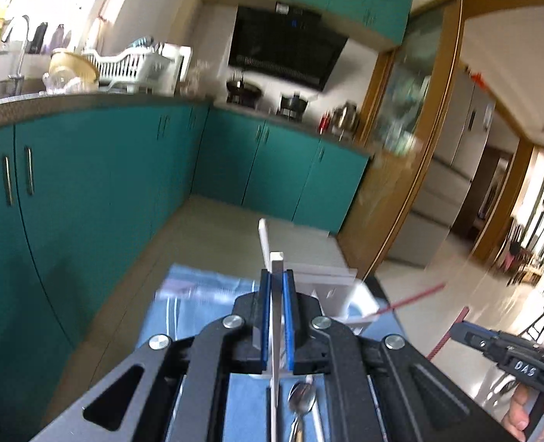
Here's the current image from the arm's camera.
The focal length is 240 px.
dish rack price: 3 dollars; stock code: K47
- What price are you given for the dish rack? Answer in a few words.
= 3 dollars
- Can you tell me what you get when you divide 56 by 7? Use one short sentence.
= 56 divided by 7 is 8.
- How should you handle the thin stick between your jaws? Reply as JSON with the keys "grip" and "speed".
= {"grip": "gentle but firm", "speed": "slow"}
- How far back is the spot at pixel (x=467, y=166) relative to the white chopstick at (x=276, y=280), as seen by the camera, in cm? Round it. Number only.
= 141
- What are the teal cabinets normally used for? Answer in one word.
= Storage
- When you look at this picture and think about how far things are from the camera, which would you say is nearer, the spot at pixel (x=223, y=72) or the spot at pixel (x=124, y=108)?
= spot at pixel (x=124, y=108)
- Along the viewing direction, how far away is the spoon at (x=302, y=400), in cm? Round it. Number only.
= 27
- Camera distance of the spot at pixel (x=243, y=21), in cm? Round it. Number only.
= 138
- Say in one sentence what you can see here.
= My black gripper is holding a thin stick near a white container and some cutlery on a blue surface, in a kitchen with teal cabinets.
